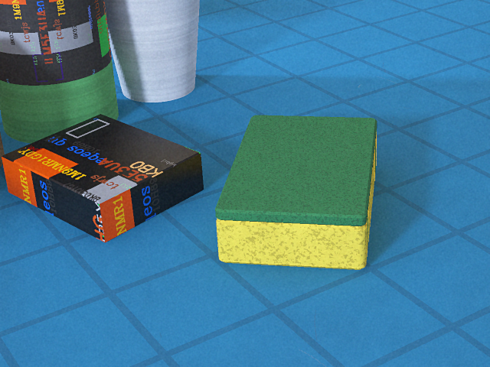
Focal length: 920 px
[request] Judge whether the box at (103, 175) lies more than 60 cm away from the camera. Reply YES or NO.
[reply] NO
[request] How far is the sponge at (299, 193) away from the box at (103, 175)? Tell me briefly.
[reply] roughly 10.9 cm
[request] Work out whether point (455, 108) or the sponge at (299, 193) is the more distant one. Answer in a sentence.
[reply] It's point (455, 108).
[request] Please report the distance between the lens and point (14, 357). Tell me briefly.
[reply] 39.6 cm.
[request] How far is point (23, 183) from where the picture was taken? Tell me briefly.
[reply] Depth: 51.0 cm.
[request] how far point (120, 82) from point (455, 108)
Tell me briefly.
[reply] Roughly 22.8 cm in a straight line.
